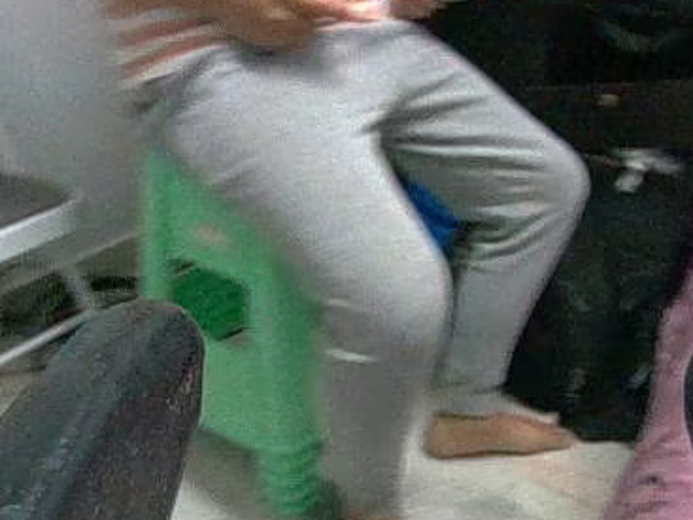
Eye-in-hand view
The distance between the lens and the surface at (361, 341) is seventy-five centimetres.
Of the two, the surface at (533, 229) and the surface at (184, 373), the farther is the surface at (533, 229).
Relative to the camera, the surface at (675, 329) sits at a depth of one hundred four centimetres.
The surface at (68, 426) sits seven centimetres from the camera.
